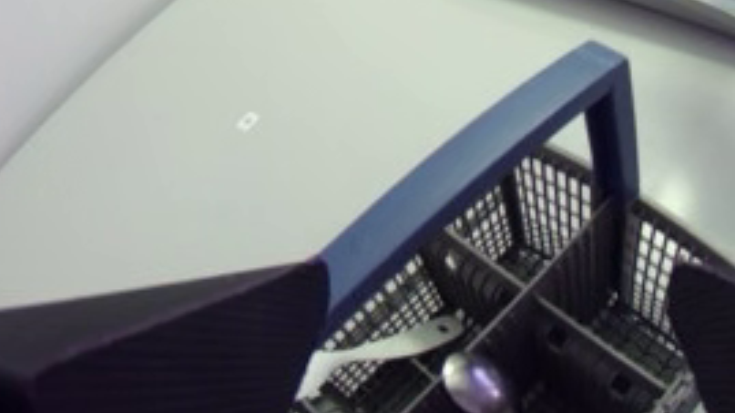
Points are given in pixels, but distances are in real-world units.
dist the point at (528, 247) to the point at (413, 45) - 25.4 cm
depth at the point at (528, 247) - 34.4 cm
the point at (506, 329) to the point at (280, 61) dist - 39.7 cm
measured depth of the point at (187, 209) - 49.9 cm
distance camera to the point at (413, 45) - 53.0 cm
